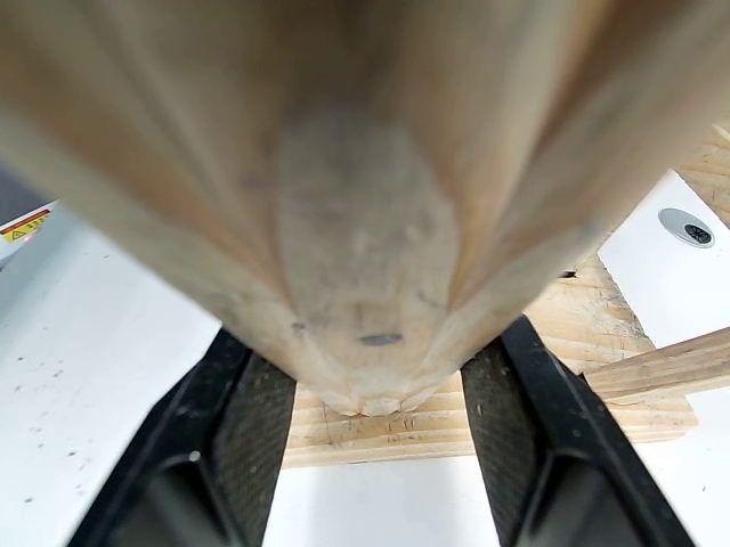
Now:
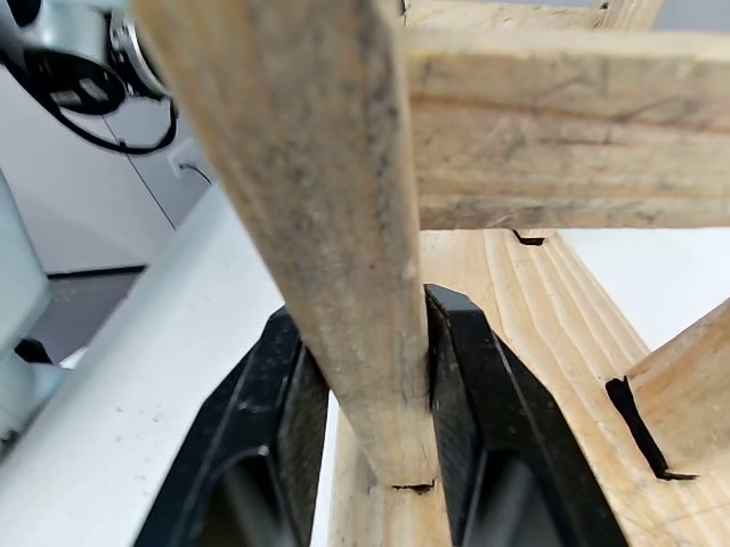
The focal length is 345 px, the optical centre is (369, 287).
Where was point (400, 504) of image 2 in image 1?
hidden
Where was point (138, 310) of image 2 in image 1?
[46, 247]
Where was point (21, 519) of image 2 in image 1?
out of view
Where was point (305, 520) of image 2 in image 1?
on the gripper
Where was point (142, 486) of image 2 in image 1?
[38, 438]
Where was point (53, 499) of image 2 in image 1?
out of view
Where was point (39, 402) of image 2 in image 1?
out of view
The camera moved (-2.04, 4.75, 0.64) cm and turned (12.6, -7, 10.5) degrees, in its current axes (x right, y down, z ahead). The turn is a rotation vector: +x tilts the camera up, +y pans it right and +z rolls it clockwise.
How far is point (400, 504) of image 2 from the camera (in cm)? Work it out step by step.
In image 1: hidden, so can't triangulate
Depth ≈ 11.4 cm
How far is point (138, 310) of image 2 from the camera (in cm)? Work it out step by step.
In image 1: (46, 247)
Lens distortion: small
Without the rotation = (46, 247) rotated by (-12.6, 7, -10.5) degrees = (118, 374)
Disparity in y = 374 - 310 = 64 px
Pixels from centre = 374 - 287 = 87 px
Depth = (focal length * move down - pixels from centre * move ahead) / disparity = (345 * 4.75 - 87 * 0.64) / 64 = (1638.75 - 55.68) / 64 = 1583.07 / 64 = 24.7 cm
